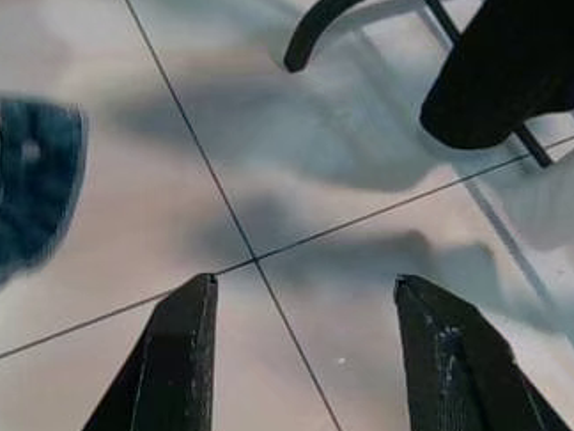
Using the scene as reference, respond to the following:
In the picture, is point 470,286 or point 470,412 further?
point 470,286

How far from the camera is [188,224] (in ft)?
2.513

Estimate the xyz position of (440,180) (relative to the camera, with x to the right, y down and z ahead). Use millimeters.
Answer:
(177, -42, 847)

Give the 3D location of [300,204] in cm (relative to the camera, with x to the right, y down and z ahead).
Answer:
(1.4, -1.2, 79.8)

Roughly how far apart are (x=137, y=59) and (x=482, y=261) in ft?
1.503

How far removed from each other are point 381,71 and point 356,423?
1.408 feet

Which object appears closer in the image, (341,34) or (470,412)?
(470,412)

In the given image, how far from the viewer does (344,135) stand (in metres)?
0.848

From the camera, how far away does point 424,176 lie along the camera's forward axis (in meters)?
0.844

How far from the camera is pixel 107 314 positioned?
0.706m

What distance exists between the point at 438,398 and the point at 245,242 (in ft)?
2.241

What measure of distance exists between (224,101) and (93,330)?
0.307 metres

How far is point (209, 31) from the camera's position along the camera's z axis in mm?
874

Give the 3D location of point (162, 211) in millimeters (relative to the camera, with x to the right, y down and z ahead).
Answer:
(-135, -4, 767)

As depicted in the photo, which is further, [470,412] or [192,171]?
[192,171]

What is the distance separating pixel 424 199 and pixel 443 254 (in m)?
0.069

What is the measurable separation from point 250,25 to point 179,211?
10.56 inches

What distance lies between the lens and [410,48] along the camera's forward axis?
0.917 meters

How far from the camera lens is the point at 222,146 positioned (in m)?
0.812

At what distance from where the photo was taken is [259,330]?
0.719m

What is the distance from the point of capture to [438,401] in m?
0.087
